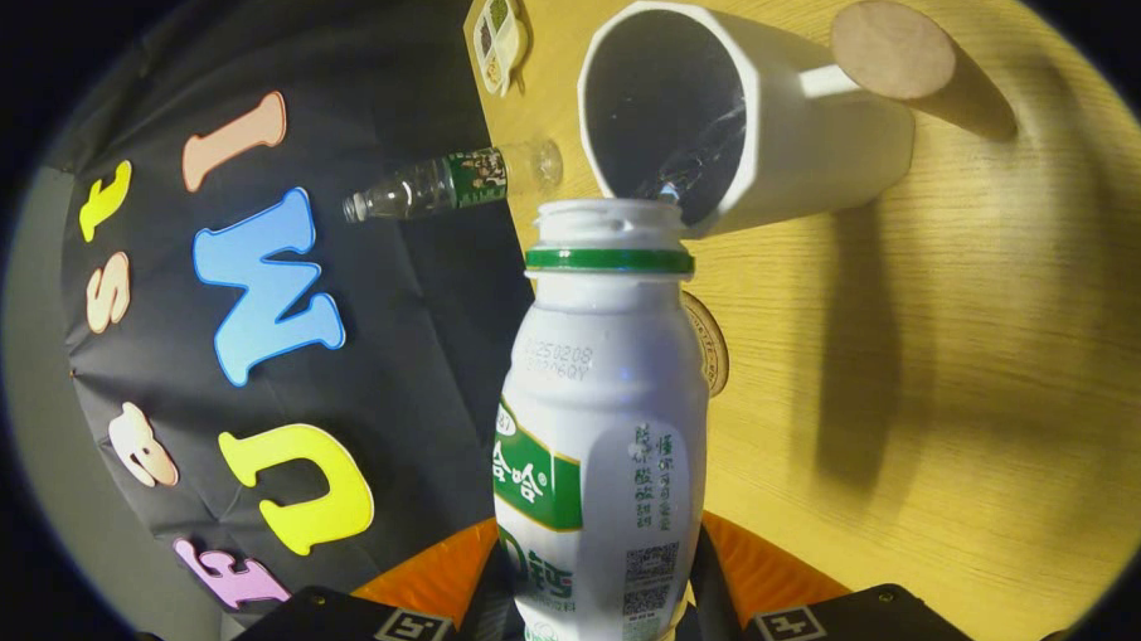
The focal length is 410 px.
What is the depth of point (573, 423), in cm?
8.1
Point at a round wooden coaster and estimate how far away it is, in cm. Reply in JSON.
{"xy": [717, 363], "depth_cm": 27.2}
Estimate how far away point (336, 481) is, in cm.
59.1
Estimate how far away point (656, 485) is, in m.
0.086
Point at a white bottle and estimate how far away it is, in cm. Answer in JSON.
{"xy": [605, 392], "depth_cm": 8.1}
